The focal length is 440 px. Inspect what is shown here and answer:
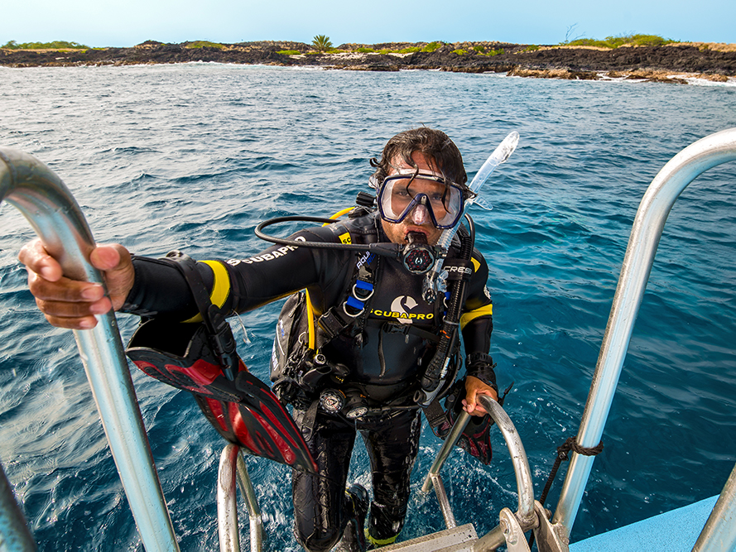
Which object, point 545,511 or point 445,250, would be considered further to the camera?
point 445,250

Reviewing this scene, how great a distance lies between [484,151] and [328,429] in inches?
399

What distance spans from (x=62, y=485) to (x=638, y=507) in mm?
3791

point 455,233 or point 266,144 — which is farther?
point 266,144

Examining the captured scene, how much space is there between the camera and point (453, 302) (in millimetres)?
2097

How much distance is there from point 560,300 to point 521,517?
154 inches

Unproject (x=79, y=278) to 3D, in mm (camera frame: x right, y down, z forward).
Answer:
(-498, 4, 749)

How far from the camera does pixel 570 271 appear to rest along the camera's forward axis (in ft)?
18.5

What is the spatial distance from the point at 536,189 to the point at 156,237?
6.92m

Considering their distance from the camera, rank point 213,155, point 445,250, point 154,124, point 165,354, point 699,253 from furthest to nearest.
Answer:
1. point 154,124
2. point 213,155
3. point 699,253
4. point 445,250
5. point 165,354

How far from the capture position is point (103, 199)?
24.8 ft

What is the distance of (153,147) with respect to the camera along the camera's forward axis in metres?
11.1

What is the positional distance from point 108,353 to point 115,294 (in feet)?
1.61

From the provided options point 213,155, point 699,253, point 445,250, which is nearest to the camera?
point 445,250

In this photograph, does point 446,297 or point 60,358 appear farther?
point 60,358

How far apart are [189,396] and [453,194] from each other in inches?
114

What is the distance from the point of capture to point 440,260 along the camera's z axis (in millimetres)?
2130

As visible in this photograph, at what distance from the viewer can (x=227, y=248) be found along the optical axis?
5952 millimetres

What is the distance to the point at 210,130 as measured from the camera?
13479mm

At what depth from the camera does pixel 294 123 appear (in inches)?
599

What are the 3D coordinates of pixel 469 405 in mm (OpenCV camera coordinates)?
(493, 633, 2122)

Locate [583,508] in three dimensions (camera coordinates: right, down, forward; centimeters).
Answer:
(140, 151, 283)

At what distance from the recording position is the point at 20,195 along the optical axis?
2.00 feet
